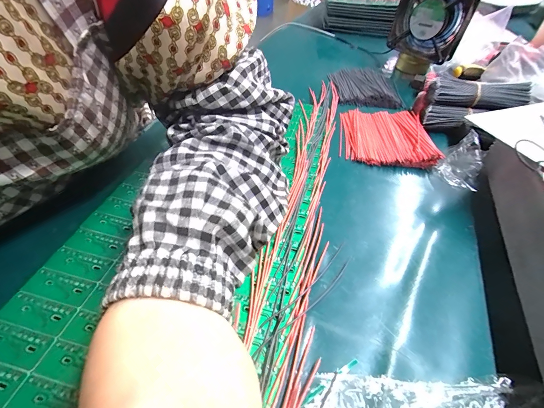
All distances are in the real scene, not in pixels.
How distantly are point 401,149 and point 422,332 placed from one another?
0.22 meters

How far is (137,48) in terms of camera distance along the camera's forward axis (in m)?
0.19

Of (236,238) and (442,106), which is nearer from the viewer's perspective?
(236,238)

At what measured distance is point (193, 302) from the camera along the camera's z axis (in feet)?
0.46

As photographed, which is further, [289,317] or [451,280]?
[451,280]

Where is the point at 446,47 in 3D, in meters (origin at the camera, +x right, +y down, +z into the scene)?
(0.314, -0.281, 0.505)

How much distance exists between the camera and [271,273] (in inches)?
8.75

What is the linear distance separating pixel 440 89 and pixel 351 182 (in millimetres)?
200

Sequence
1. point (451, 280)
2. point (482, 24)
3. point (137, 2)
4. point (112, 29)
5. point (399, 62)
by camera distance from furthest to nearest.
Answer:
point (482, 24), point (399, 62), point (451, 280), point (112, 29), point (137, 2)

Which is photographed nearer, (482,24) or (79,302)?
(79,302)

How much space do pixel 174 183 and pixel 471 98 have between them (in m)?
0.40

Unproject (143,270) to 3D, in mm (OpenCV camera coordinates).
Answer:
(-66, 34, 144)

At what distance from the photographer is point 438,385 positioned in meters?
0.17

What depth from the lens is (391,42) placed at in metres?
0.56

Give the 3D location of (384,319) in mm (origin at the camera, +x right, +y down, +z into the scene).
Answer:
(83, 85, 207)

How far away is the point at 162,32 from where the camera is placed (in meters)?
0.18

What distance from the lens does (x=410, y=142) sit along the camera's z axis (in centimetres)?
35.8

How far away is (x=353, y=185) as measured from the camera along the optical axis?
315 millimetres

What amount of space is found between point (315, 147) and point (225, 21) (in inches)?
7.02

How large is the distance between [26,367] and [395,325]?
0.782 ft

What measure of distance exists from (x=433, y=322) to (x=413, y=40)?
0.54 m

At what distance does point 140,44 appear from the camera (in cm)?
18.7

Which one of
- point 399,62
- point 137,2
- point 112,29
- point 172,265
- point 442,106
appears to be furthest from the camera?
point 399,62
